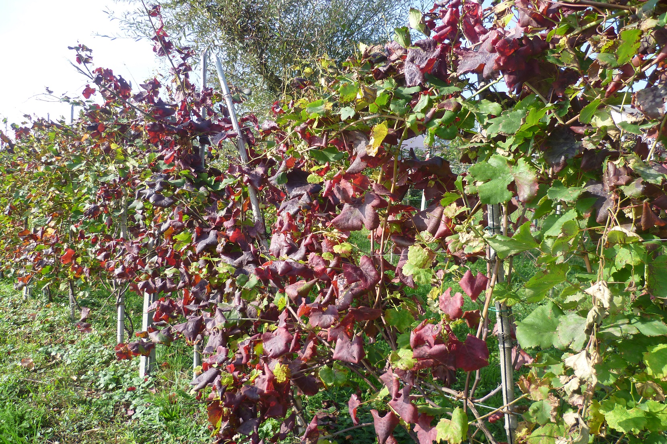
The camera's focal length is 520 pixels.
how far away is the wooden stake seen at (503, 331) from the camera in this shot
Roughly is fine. I'd say 70 inches.
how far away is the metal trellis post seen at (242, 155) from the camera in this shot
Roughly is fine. I'd say 97 inches.
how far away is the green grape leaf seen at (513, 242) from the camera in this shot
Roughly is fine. I'd say 55 inches.
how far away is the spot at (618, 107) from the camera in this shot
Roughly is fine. I'd say 55 inches.
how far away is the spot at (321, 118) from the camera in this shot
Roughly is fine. I'd say 73 inches.
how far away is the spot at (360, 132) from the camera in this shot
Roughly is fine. I'd say 72 inches.
